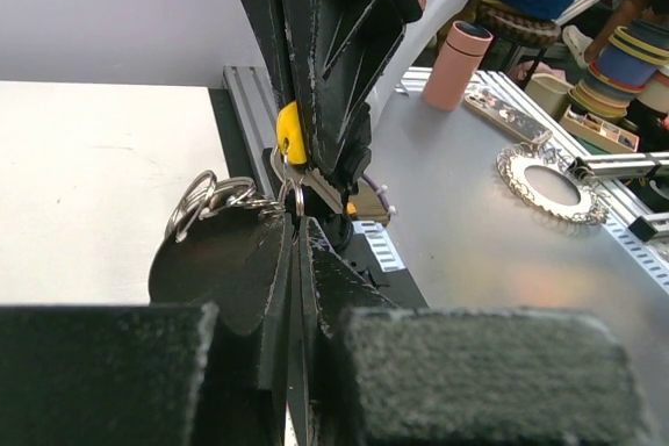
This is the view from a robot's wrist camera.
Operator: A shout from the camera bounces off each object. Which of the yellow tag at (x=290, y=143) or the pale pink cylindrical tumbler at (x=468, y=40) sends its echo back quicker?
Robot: The yellow tag
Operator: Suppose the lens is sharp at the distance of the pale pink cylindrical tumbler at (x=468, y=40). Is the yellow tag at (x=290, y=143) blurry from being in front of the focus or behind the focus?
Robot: In front of the focus
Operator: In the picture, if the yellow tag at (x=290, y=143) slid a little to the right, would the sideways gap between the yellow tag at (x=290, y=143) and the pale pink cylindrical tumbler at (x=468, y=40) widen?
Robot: No
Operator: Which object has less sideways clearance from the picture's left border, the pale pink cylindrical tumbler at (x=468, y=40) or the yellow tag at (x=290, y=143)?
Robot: The yellow tag
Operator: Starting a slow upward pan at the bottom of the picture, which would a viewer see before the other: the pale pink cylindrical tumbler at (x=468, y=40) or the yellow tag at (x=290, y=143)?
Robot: The yellow tag
